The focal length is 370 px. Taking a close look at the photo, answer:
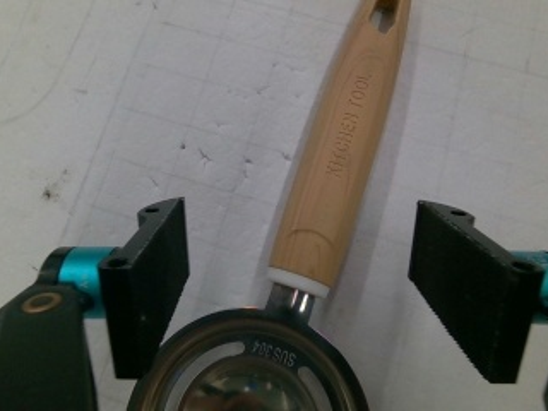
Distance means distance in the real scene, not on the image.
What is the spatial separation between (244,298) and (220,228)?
26mm

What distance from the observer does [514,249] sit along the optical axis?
0.437 ft

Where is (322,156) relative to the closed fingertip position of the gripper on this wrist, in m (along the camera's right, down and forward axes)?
(0.009, -0.023, 0.006)

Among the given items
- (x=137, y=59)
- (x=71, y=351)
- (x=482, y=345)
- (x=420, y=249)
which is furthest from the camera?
(x=137, y=59)

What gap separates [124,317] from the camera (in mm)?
67

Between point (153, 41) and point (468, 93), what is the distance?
4.91 inches

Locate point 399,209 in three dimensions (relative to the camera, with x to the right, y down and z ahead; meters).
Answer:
(0.045, 0.002, 0.135)

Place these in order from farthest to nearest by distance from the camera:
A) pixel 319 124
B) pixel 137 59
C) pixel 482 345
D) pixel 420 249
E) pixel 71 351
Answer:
pixel 137 59
pixel 319 124
pixel 420 249
pixel 482 345
pixel 71 351

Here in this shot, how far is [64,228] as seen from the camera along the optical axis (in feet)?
0.433

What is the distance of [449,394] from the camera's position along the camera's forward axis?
0.406 ft

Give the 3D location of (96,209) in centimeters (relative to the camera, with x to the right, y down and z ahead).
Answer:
(-6.5, 0.2, 13.3)

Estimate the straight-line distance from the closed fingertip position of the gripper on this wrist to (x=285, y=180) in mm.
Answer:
28

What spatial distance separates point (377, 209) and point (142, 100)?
0.320 feet

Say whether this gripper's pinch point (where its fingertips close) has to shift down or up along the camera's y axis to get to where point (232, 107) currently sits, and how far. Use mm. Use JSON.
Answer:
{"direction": "up", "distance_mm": 45}

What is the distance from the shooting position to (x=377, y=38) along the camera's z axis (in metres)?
0.130

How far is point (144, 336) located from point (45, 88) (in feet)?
0.390

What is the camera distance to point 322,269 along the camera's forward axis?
4.41 inches

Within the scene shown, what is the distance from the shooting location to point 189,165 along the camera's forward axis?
137mm

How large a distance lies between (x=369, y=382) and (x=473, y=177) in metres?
0.082

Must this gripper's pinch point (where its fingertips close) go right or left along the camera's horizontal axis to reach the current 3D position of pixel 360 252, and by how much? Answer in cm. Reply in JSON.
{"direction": "right", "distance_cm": 2.4}

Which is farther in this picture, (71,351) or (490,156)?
(490,156)

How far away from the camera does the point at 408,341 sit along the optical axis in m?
0.127

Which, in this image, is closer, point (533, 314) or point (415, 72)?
point (533, 314)

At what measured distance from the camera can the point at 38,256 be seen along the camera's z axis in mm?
130

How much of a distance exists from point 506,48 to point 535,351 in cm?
11.3

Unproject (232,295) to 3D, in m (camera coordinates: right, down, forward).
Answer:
(-0.015, 0.031, 0.129)

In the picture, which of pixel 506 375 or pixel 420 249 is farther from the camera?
pixel 420 249
